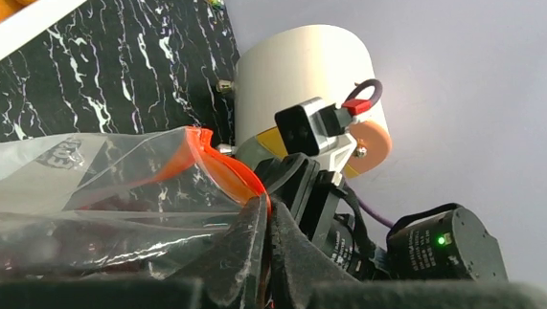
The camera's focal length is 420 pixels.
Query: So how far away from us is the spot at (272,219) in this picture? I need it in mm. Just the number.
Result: 122
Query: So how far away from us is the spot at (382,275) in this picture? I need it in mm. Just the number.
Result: 291
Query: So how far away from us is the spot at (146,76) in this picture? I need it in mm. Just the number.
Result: 563
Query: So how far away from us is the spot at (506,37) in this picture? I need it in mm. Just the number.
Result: 685
